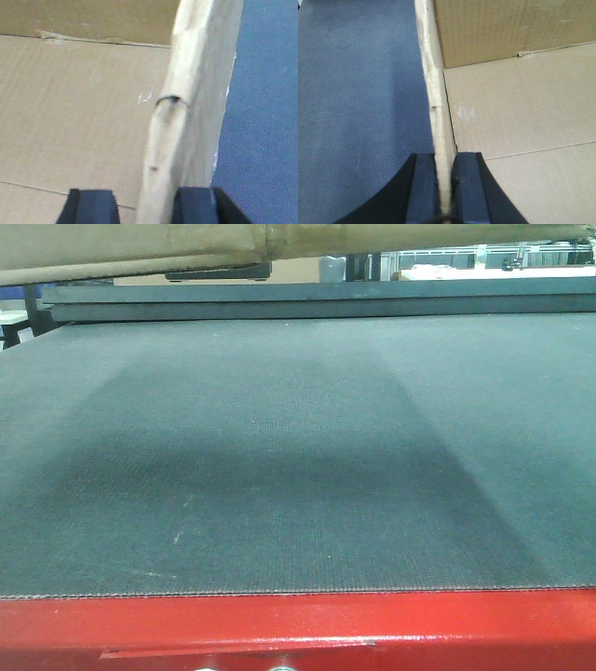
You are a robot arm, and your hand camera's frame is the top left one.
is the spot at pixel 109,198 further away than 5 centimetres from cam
yes
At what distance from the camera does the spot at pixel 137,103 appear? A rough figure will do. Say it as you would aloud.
thirty-four centimetres
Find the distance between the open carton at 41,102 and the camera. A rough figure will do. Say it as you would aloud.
thirty-five centimetres
